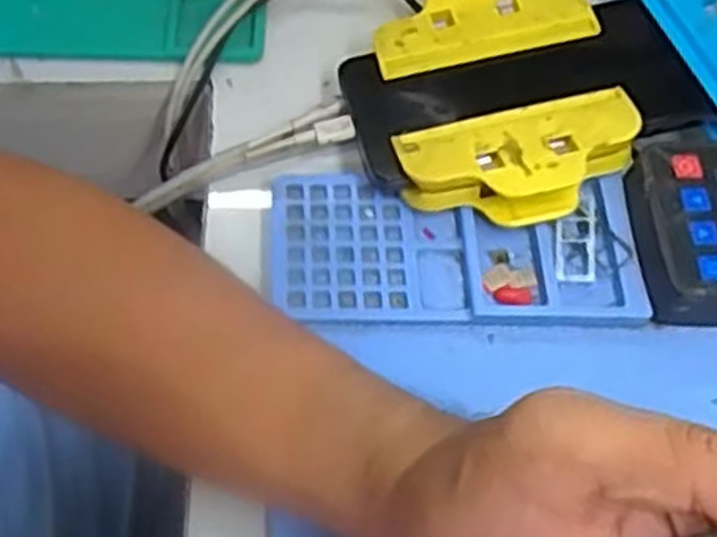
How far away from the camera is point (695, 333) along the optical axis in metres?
0.390

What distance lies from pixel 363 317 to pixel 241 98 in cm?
13.4

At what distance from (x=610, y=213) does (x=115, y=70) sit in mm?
241

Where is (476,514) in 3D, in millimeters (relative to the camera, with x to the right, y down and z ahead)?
(28, 62, 242)

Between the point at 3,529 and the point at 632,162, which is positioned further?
the point at 3,529

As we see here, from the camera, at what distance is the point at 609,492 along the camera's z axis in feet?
0.761

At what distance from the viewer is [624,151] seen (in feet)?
1.305

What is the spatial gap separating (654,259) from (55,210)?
236mm

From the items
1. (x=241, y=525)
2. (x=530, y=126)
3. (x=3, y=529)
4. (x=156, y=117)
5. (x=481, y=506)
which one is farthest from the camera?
(x=3, y=529)

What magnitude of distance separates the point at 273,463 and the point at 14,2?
1.000ft

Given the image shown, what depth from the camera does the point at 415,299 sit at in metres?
0.379

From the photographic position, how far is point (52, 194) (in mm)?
343

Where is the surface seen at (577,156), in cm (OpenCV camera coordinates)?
(8.6, -4.6, 37.7)

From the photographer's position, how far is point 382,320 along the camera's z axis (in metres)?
0.376

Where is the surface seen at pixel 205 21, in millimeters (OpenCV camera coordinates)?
(-77, -125, 437)

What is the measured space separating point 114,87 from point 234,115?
0.065 meters

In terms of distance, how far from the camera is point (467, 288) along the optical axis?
383mm

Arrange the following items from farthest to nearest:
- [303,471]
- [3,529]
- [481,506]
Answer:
1. [3,529]
2. [303,471]
3. [481,506]

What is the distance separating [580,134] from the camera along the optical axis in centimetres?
38.4

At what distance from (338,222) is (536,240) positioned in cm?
8.3

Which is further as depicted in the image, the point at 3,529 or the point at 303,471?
the point at 3,529

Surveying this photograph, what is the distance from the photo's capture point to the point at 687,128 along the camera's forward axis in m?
0.400
